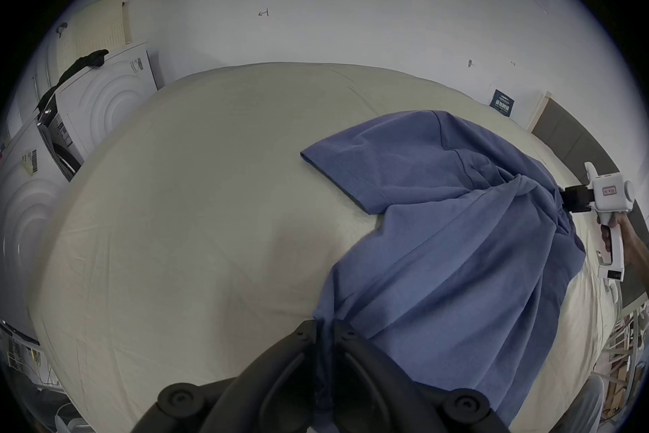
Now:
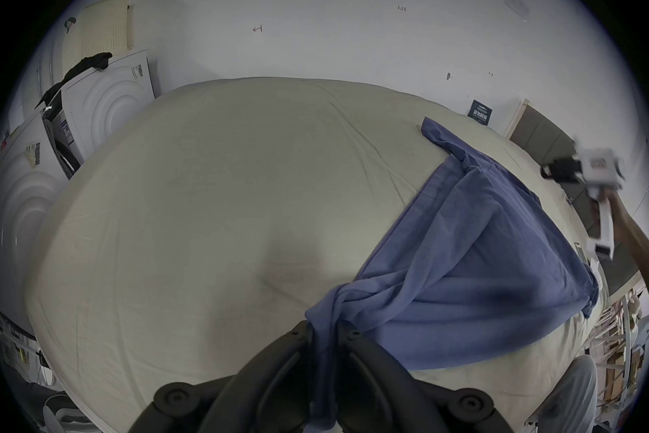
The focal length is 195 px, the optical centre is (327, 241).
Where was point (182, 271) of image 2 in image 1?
[178, 315]
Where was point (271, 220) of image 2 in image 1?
[287, 246]
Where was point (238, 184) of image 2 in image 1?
[243, 193]
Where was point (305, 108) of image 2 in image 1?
[321, 93]
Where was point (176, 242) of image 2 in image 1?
[169, 273]
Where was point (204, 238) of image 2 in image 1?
[202, 270]
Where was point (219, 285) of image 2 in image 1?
[224, 338]
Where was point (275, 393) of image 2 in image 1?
on the gripper
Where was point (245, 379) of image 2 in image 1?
on the gripper
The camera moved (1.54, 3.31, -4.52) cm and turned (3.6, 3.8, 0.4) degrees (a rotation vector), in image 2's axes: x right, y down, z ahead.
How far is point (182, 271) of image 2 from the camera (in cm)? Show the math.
Match in image 1: (178, 315)
Lens distortion: too large to triangulate
Estimated depth ~ 14.1 cm
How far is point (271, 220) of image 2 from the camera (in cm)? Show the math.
Match in image 1: (287, 246)
Lens distortion: small
With the camera's turn undone = (287, 246) rotated by (-3.6, -3.8, -0.4) degrees = (273, 259)
Parallax in y = 259 - 220 = 39 px
Pixels from centre = 259 - 241 = 18 px
Depth = (focal length * move down - pixels from centre * move ahead) / parallax = (195 * 3.31 - 18 * (-4.52)) / 39 = (645.45 - (-81.36)) / 39 = 726.81 / 39 = 18.6 cm
